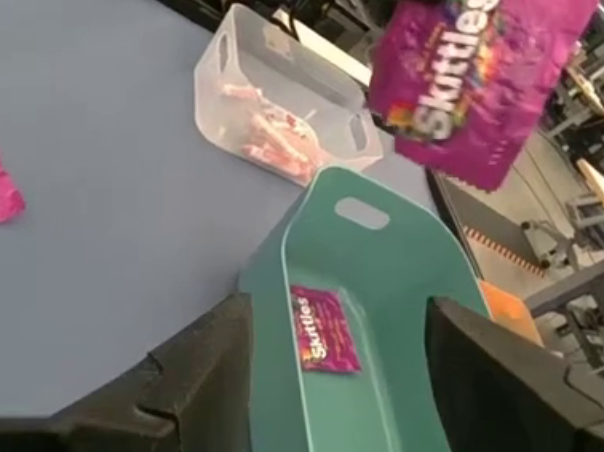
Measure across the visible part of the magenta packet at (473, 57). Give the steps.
Real size ≈ 6.7 cm
Edge pixels: (393, 17), (549, 95)
Apparent size = √((549 - 393)² + (95 - 17)²) = 174 px
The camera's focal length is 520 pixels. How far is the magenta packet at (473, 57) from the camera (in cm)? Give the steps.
Distance = focal length · real size / apparent size = 520 · 6.7 / 174 = 20.0 cm
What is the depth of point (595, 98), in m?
4.754
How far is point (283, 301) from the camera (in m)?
0.342
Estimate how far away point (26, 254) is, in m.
0.316
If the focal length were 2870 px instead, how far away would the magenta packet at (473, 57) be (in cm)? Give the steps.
Distance = focal length · real size / apparent size = 2870 · 6.7 / 174 = 110.5 cm
